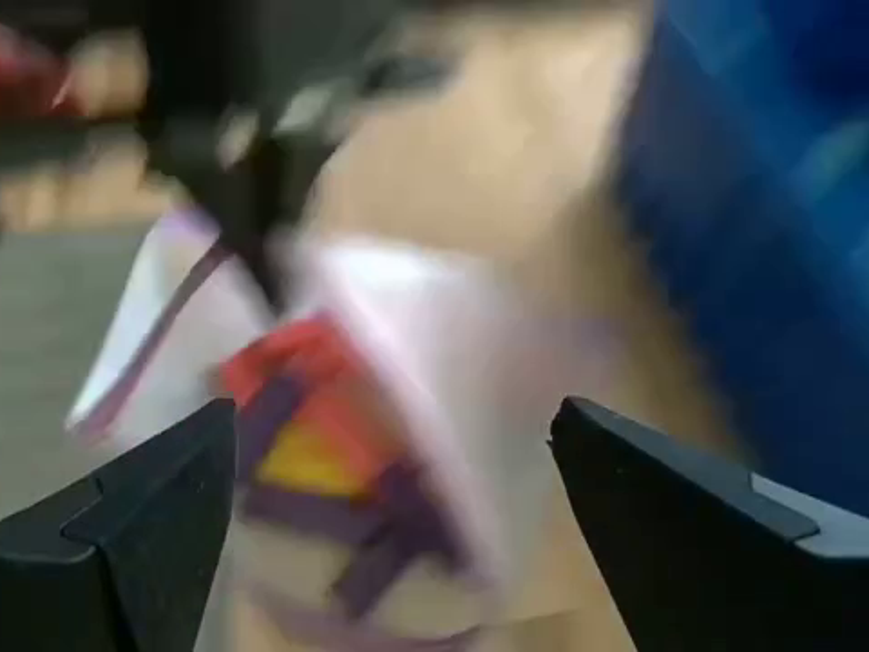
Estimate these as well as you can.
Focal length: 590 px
How far to the side of the end effector does the grey divider lie, in inches? 9.1 in left, approximately.
How far does the hand have to reach forward to get level with the grey divider, in inches? Roughly 11.5 in.
